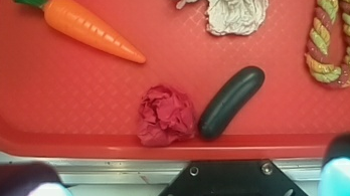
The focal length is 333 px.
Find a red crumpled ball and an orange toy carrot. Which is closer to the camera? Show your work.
Red crumpled ball: at (165, 115), depth ≈ 24.4 cm
Orange toy carrot: at (88, 23), depth ≈ 27.5 cm
Comparison: 24.4 < 27.5
Answer: red crumpled ball
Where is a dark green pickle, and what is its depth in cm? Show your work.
Position in the image: (232, 101)
Edges: (200, 136), (257, 67)
Size in pixels = √((257 - 200)² + (136 - 67)²) = 89 px
True size ≈ 7.3 cm
Depth = focal length × true size / size in pixels = 333 × 7.3 / 89 = 27.3 cm
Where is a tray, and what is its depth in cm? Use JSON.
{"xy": [197, 150], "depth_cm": 26.3}
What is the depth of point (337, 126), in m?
0.286
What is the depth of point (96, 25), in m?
0.277
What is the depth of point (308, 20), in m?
0.297
